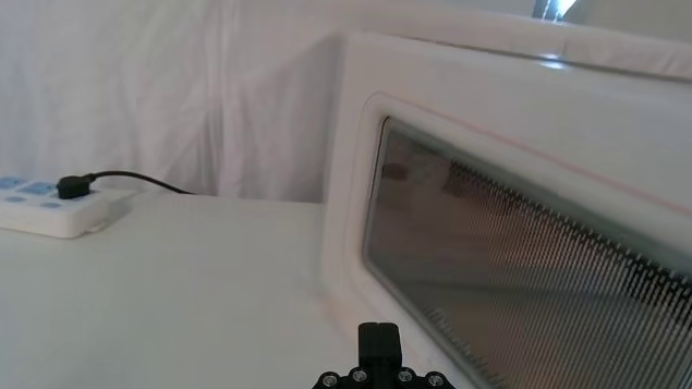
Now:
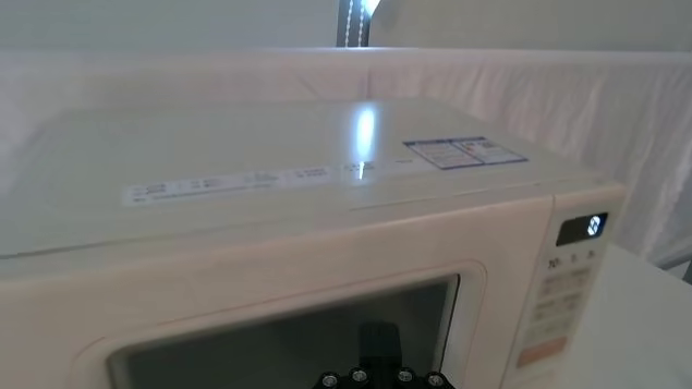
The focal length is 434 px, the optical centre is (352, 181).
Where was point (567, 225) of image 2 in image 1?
out of view
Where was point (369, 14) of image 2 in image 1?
[562, 13]
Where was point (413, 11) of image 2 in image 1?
[605, 13]
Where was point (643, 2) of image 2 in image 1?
out of view
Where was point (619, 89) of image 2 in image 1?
out of view
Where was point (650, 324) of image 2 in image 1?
out of view
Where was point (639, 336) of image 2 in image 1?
out of view
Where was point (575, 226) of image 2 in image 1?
out of view
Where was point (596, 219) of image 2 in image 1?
out of view
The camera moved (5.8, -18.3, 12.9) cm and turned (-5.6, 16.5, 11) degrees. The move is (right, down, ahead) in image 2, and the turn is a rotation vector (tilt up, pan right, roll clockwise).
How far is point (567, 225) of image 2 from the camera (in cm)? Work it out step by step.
Same point in image 1: out of view, so can't triangulate
Estimated depth: about 32.8 cm
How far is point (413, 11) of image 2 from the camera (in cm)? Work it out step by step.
Same point in image 1: (605, 13)
Lens distortion: small
Corrected for the turn = (605, 13) rotated by (5.6, -16.5, -11) degrees = (429, -49)
Parallax in y = -49 - 11 = -60 px
Pixels from centre = -49 - 181 = -230 px
Depth = (focal length * move down - pixels from centre * move ahead) / parallax = (434 * (-18.3) - (-230) * 12.9) / (-60) = (-7942.2 - (-2967)) / (-60) = -4975.2 / (-60) = 82.9 cm
